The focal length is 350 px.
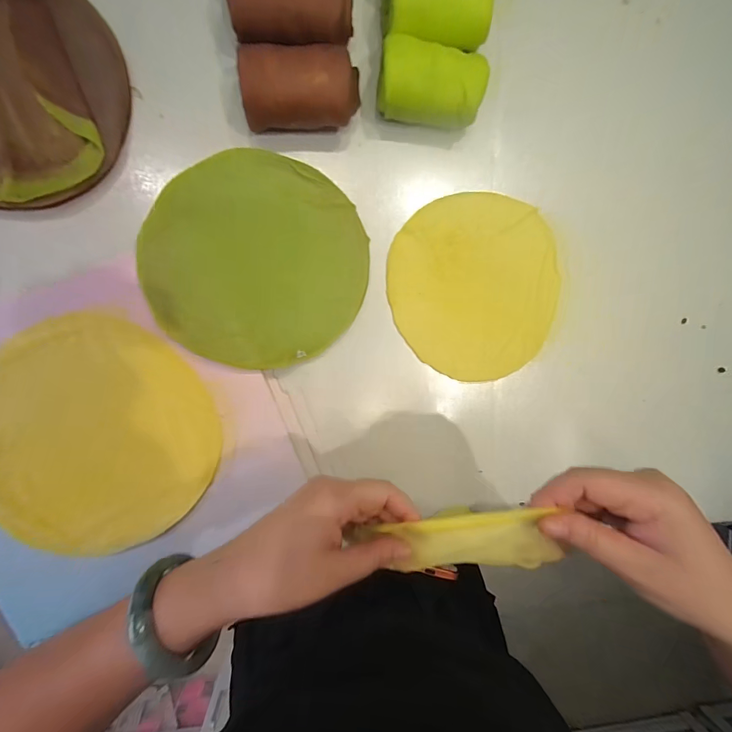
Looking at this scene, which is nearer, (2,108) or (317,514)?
(317,514)

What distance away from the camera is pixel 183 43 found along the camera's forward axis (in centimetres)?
34.1

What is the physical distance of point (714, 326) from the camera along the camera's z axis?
0.429 meters

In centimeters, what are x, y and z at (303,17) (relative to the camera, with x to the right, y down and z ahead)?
(-5.5, -30.5, 30.8)

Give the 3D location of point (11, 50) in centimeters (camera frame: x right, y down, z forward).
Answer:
(-31.5, -28.1, 31.3)

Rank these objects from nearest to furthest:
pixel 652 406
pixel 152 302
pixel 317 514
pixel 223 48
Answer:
pixel 317 514 < pixel 152 302 < pixel 223 48 < pixel 652 406

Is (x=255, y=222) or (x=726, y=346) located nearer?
(x=255, y=222)

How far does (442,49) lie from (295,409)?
365 millimetres

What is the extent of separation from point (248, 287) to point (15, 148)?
9.17 inches

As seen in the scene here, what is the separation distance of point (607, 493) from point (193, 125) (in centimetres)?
46.4

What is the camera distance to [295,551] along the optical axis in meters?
0.209

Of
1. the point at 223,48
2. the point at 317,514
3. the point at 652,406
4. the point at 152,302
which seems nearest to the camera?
the point at 317,514

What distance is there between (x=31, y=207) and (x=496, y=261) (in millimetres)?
458

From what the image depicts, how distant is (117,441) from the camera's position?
1.060 feet

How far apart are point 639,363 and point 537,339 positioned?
0.147 metres

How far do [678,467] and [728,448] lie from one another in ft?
0.259

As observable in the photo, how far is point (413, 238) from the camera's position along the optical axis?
37.4cm

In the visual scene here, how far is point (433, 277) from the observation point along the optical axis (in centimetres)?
38.2

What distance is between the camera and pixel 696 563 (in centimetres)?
19.0

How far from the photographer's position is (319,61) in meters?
0.311

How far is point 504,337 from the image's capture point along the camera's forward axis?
0.398 metres

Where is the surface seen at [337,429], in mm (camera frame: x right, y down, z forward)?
(-31, 69, 380)
